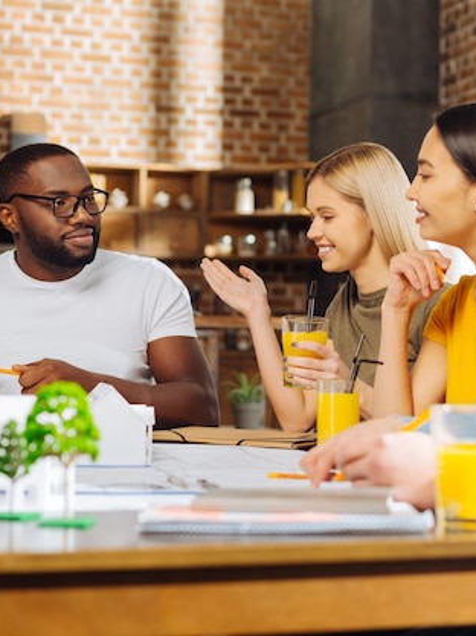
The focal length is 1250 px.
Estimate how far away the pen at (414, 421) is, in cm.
177.5
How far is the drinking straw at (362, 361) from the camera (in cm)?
210.5
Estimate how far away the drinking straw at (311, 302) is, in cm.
247.5
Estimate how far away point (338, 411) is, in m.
2.074
